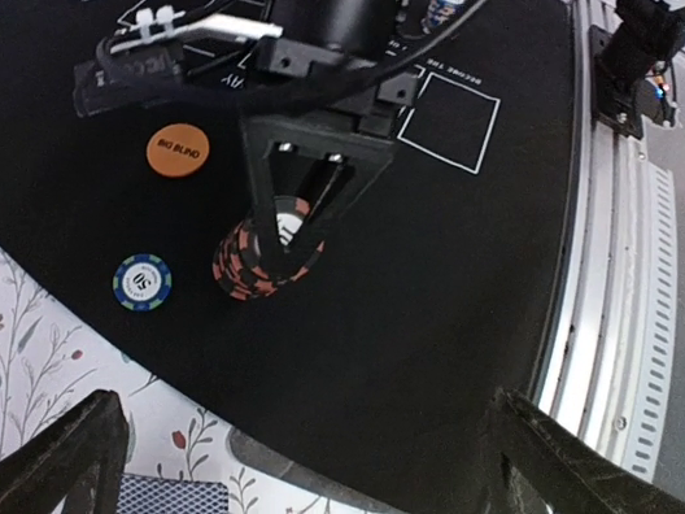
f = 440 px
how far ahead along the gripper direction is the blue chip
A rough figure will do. About 16 cm.
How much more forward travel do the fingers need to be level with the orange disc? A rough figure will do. About 25 cm along the axis.
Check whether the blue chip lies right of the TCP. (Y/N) N
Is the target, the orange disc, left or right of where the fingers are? Looks like left.
